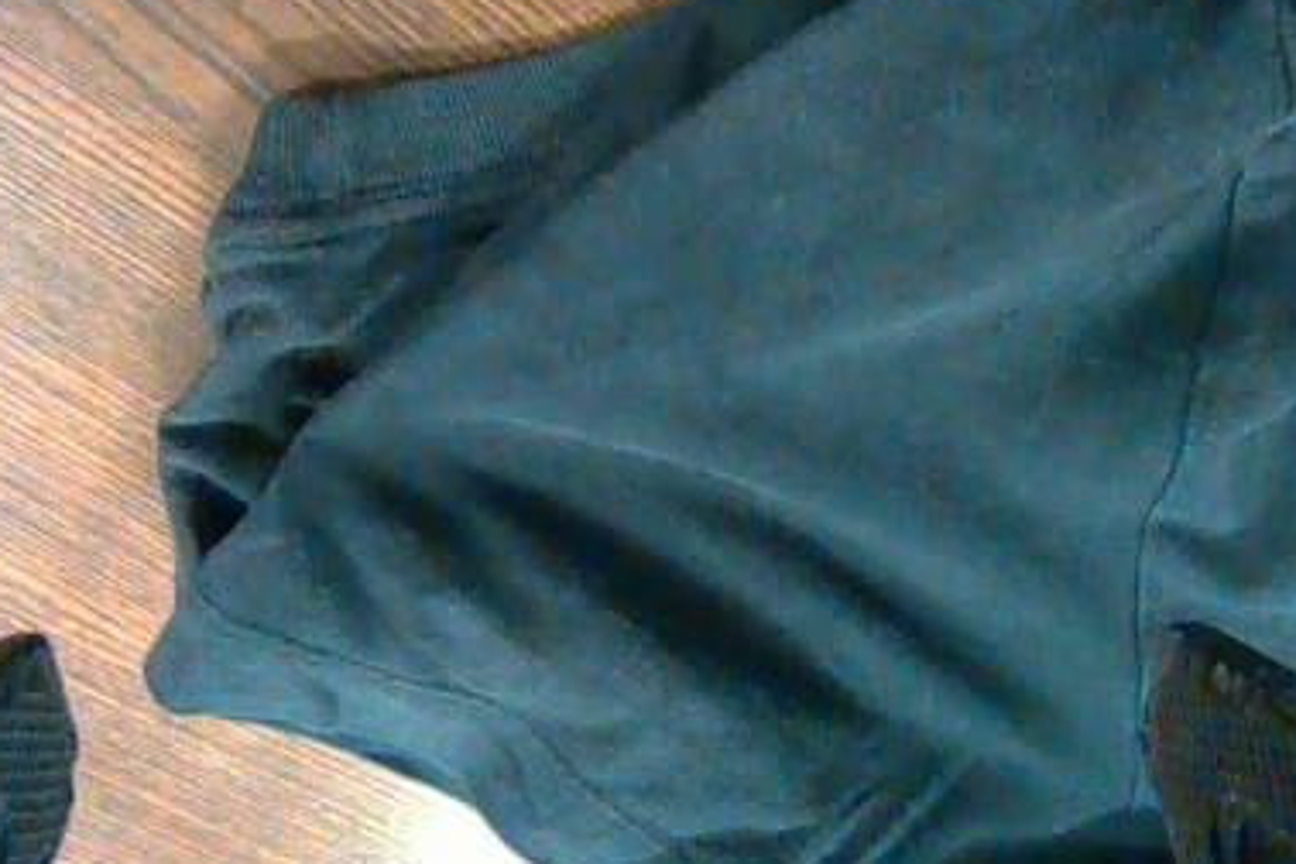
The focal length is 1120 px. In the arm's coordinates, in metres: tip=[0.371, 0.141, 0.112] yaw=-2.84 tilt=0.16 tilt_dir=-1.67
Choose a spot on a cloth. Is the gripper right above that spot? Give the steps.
Cloth: pixel (855, 341)
Where the gripper would land: (575, 288)
Offset right in the image ≈ 0.052 m
Offset up in the image ≈ -0.010 m
Image right, in the arm's axes = (cos(yaw), sin(yaw)) = (cos(-2.84), sin(-2.84)) = (-0.955, -0.297)
Image up, in the arm's axes = (-sin(yaw), cos(yaw)) = (0.297, -0.955)
Move = offset right * image right + offset up * image up = 0.052 * (-0.955, -0.297) + (-0.010) * (0.297, -0.955) = (-0.053, -0.006) m
Goal = tip + move = (0.371, 0.141) + (-0.053, -0.006) = (0.318, 0.135) m
Distance to move = sqrt((-0.053)^2 + (-0.006)^2) = 0.053 m
Lined up (within 0.02 m)? 0.053 >= 0.02, so no
